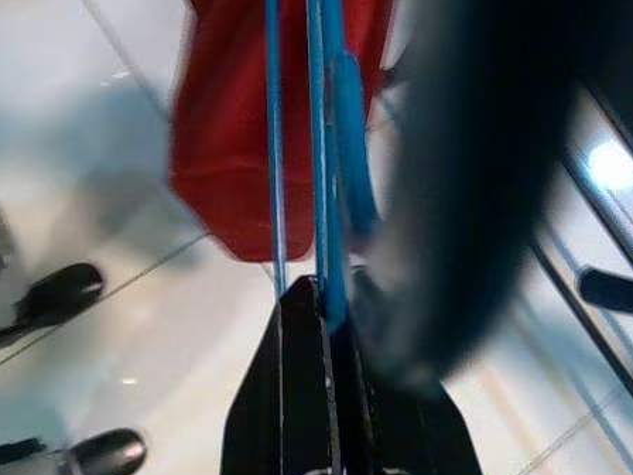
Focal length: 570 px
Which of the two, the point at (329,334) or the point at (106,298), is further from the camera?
The point at (106,298).
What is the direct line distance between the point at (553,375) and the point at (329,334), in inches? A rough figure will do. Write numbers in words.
Thirty-five inches.
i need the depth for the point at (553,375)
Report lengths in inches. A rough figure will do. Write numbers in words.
Thirty-five inches.
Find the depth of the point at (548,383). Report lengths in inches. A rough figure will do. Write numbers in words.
Thirty-five inches.
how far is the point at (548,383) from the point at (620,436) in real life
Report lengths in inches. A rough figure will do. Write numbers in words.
Five inches.
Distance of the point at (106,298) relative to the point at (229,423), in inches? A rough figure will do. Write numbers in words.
Thirty-one inches.
